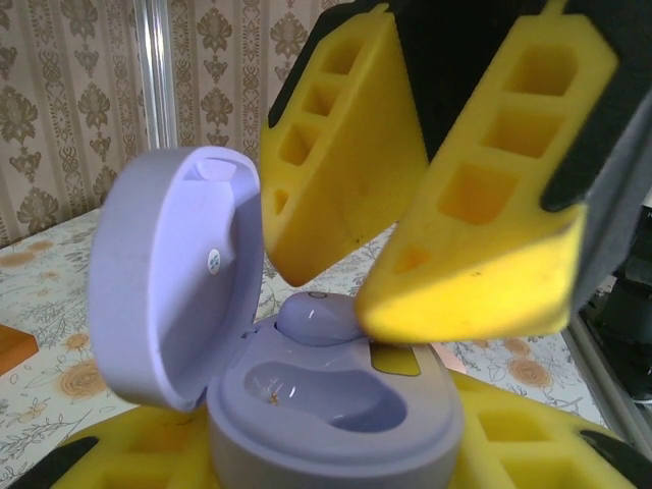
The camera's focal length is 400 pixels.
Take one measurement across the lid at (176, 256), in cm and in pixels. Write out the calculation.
Actual size ≈ 3.8 cm
Endpoints: (163, 405), (186, 148)
Apparent size = √((186 − 163)² + (405 − 148)²) = 258 px
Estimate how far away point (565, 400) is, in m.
0.35
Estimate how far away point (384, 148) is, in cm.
10.2
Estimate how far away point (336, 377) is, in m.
0.07
